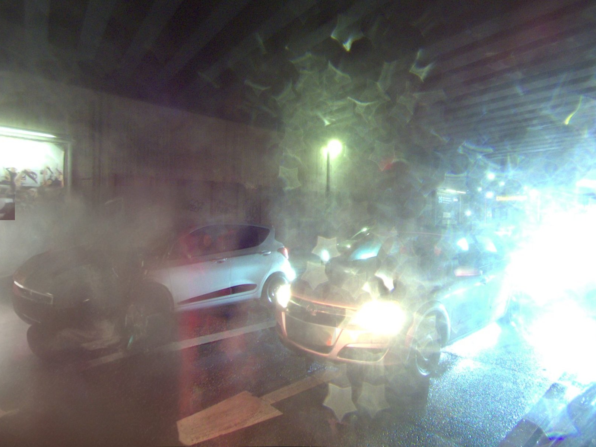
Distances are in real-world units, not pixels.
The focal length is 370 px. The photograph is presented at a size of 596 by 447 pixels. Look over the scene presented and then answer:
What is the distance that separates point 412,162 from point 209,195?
45.3ft

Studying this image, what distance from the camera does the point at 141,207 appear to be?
1086cm

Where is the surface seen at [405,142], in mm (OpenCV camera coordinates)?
(5409, -3955, 18910)

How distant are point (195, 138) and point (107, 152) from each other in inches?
111

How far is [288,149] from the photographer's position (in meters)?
14.9

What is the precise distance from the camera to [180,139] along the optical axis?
11.7 metres

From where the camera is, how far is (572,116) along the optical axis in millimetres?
14125

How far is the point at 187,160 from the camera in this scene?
11.9 metres

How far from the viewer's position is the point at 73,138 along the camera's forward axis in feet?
31.2

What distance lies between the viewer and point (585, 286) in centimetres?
850

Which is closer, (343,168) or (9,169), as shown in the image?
(9,169)

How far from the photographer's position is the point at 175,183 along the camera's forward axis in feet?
38.1

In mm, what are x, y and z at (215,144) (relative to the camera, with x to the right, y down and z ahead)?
(-2852, -2614, 12586)

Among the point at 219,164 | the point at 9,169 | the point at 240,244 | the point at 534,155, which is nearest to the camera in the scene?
the point at 240,244

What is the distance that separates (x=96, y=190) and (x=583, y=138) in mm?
20513

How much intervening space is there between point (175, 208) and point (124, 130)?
267 centimetres

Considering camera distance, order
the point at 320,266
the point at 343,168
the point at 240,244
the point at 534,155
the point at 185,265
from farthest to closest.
the point at 534,155 > the point at 343,168 > the point at 240,244 > the point at 185,265 > the point at 320,266

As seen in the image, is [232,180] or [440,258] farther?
[232,180]

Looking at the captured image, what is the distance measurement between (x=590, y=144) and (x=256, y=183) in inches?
667

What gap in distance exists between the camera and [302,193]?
15.6 meters

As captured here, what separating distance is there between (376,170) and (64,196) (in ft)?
47.1

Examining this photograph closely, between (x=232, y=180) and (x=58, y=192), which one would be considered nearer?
(x=58, y=192)

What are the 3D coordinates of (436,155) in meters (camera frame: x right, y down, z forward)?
(8.40, -3.97, 22.80)
